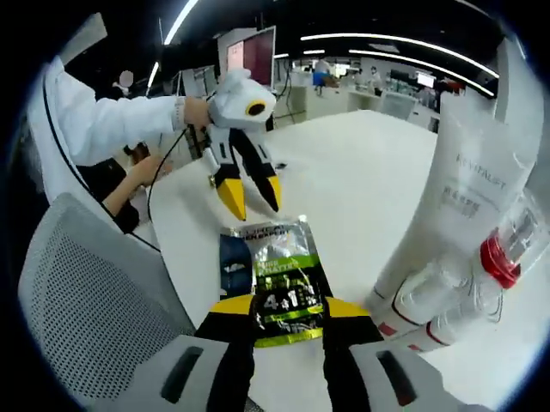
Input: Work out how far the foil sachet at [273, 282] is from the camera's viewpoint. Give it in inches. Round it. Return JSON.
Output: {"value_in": 7}
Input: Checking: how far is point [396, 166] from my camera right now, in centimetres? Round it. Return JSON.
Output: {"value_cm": 36}
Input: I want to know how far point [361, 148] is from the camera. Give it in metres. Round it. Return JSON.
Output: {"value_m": 0.43}
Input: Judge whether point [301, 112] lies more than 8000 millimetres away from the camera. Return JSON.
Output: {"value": false}
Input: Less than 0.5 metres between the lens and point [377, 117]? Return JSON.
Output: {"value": false}
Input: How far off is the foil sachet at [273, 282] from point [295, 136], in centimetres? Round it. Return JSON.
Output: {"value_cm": 45}
